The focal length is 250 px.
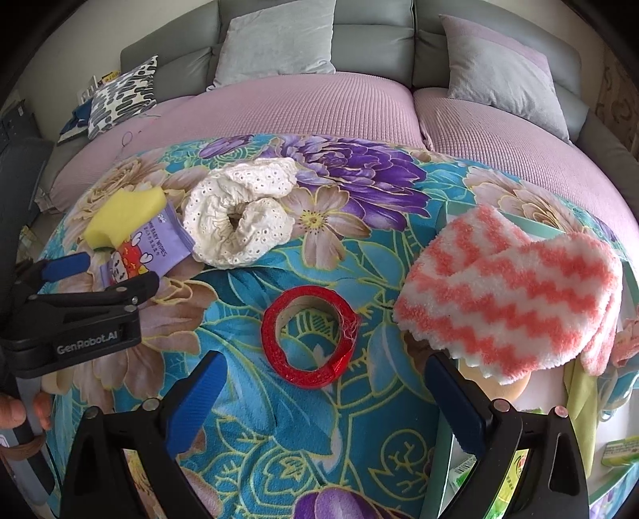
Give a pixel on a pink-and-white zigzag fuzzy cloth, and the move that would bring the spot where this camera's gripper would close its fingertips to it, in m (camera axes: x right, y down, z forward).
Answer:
(515, 295), offset (0.080, -0.031, -0.048)

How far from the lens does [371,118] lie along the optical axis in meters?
0.322

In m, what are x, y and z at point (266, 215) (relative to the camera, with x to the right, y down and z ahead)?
(-0.039, -0.046, 0.161)

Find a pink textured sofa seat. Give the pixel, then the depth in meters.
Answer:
(300,107), 0.338 meters

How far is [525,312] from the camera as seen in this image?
0.076 meters

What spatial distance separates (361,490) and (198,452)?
0.094 meters

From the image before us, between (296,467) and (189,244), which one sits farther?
(189,244)

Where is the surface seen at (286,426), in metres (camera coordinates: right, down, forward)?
(-0.020, 0.077, 0.114)

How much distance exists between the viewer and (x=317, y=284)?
0.159 meters

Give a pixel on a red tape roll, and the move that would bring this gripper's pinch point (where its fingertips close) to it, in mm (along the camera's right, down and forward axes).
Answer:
(309,331), offset (-9, -7, 13)

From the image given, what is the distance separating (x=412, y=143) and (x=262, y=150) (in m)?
0.224

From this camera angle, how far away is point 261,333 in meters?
0.128

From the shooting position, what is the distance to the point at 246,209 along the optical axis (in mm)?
167

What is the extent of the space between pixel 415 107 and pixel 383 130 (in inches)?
11.71

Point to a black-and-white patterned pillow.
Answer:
(119, 95)

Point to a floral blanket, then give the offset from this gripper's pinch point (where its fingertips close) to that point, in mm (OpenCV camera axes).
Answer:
[239, 399], offset (-49, 30, -8)

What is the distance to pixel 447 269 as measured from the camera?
0.117 meters

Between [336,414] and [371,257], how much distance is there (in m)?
0.103

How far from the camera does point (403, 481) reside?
0.307ft

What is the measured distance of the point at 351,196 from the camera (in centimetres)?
20.1

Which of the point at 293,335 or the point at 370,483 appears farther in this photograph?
the point at 293,335

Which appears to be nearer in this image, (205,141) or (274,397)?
(274,397)

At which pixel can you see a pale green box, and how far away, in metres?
[443,451], 0.085 metres
